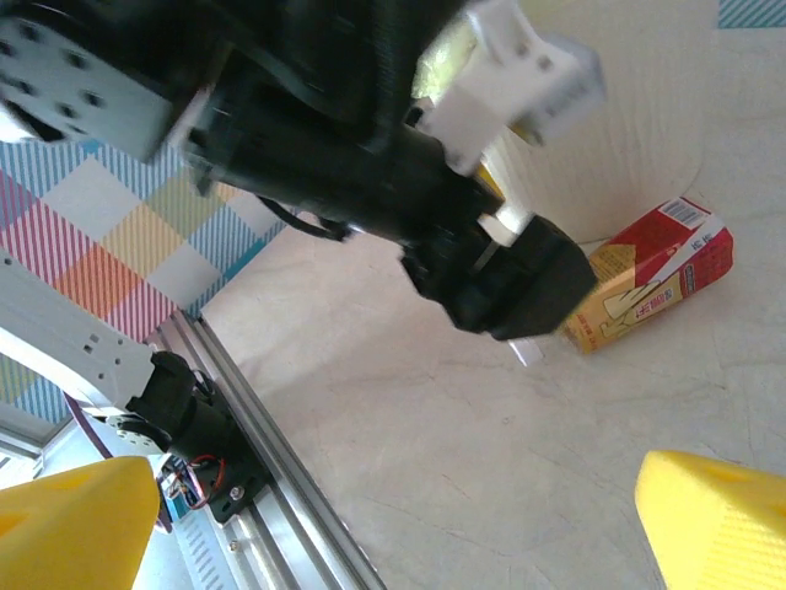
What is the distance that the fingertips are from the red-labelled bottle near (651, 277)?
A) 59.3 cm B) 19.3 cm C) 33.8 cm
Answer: C
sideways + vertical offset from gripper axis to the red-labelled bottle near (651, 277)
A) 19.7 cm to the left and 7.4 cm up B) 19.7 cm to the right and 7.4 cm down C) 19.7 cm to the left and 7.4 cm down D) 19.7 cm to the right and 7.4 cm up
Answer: B
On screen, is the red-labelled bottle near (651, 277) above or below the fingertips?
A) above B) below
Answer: A
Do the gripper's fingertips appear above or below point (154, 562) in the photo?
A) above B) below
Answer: A
